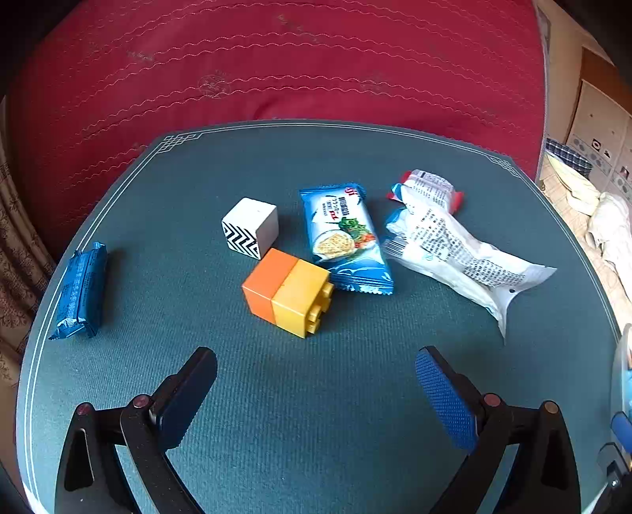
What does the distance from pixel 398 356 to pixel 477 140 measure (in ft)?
2.02

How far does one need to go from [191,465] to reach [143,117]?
576 mm

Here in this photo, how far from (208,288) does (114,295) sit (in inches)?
3.67

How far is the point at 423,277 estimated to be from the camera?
0.18 meters

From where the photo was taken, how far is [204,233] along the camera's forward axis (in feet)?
0.64

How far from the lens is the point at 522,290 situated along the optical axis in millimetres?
144

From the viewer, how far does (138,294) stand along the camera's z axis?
155 millimetres

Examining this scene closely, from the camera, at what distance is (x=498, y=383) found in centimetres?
12.7

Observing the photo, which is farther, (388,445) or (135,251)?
(135,251)

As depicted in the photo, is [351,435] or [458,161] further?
[458,161]

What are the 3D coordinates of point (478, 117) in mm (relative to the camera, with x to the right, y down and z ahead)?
(399, -399, 407)

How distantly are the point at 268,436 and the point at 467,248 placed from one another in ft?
0.55

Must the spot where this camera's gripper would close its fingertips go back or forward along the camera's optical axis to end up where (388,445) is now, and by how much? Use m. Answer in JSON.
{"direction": "back", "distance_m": 0.021}

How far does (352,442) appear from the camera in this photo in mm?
111

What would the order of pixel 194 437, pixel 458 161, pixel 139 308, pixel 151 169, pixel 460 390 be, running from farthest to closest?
1. pixel 458 161
2. pixel 151 169
3. pixel 139 308
4. pixel 194 437
5. pixel 460 390

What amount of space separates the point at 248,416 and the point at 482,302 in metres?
0.17

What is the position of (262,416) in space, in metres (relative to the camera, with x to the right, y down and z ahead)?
(-0.030, 0.076, 0.117)

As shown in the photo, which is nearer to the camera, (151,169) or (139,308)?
(139,308)

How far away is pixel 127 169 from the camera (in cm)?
27.7

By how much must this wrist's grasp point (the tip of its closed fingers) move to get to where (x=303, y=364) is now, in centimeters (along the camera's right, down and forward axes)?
(-0.8, 1.6, 0.6)

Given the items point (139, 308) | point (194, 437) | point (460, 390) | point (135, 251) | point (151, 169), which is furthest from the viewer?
point (151, 169)

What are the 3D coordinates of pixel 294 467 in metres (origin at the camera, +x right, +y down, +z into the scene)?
(-0.013, 0.100, 0.101)

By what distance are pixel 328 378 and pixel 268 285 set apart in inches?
2.50

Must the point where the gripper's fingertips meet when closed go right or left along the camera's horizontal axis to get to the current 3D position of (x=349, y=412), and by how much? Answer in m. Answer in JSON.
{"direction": "right", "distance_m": 0.018}

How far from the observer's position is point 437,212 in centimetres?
14.4

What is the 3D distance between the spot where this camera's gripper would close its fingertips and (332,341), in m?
0.02

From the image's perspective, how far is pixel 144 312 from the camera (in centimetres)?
14.7
